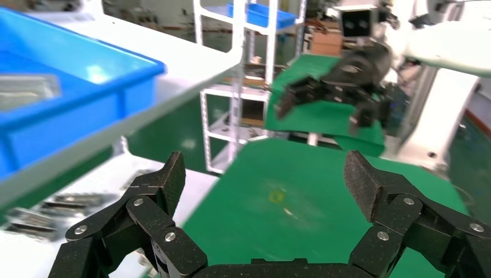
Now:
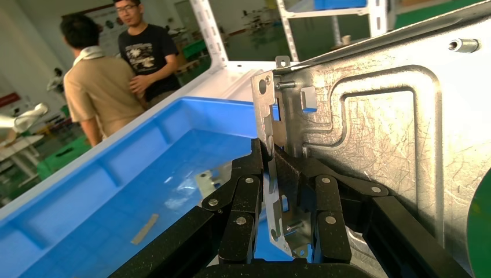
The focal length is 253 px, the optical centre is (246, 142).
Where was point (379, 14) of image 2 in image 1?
[241, 8]
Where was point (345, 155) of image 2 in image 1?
out of view
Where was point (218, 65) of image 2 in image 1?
[89, 13]
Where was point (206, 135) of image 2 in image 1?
[10, 58]
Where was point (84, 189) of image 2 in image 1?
out of view
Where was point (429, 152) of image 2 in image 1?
out of view
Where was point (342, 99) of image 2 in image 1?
out of view
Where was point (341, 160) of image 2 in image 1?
out of view
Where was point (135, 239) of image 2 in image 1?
out of view
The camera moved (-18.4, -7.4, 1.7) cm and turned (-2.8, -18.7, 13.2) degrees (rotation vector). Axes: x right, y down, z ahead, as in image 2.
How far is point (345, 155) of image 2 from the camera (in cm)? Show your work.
Same point in image 1: out of view, so can't triangulate
Depth by eye: about 13.1 cm
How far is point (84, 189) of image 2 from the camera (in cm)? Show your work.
Same point in image 1: out of view, so can't triangulate
Depth by eye: about 38.0 cm
